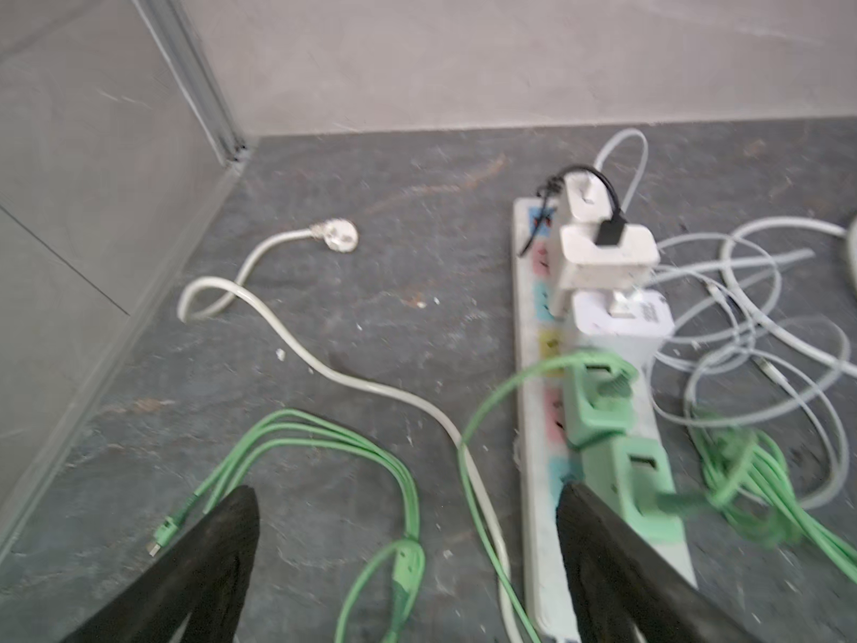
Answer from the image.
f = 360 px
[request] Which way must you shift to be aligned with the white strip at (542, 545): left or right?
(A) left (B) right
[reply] B
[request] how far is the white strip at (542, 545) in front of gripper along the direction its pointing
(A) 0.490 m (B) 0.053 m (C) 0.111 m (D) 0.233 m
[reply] B
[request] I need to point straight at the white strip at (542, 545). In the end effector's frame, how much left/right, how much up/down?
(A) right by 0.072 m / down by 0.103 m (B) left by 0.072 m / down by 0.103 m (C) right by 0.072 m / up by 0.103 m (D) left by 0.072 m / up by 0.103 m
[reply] A
